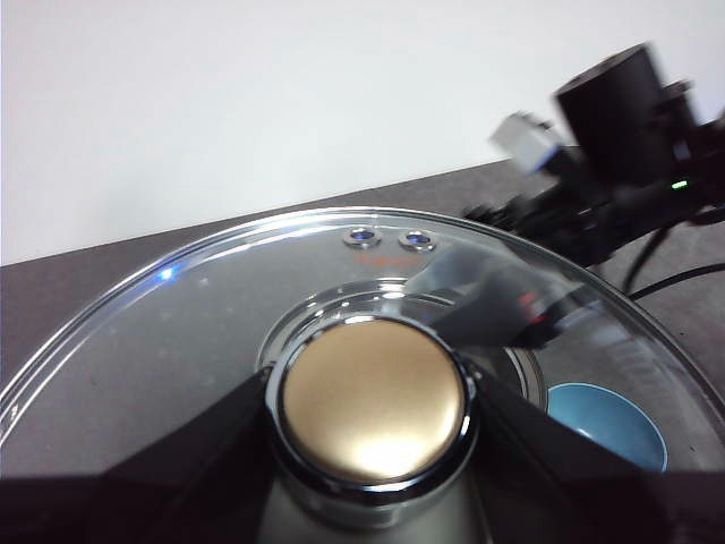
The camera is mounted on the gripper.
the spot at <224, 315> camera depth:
7.3 in
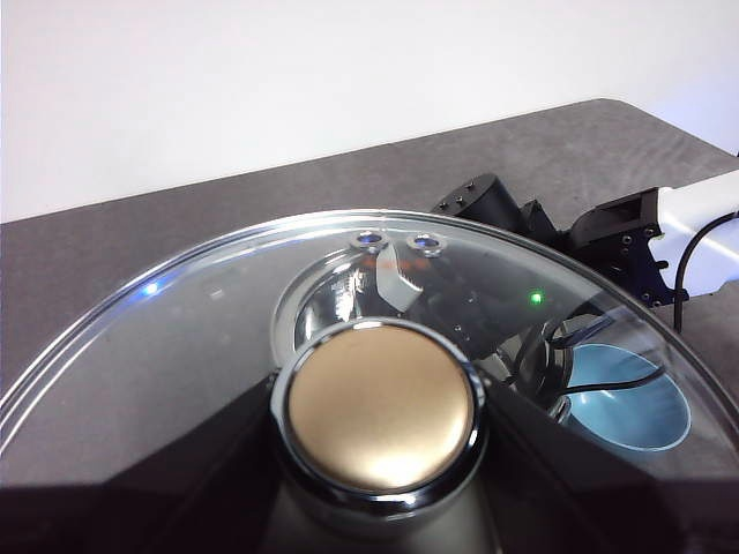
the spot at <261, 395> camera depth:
4.5 in
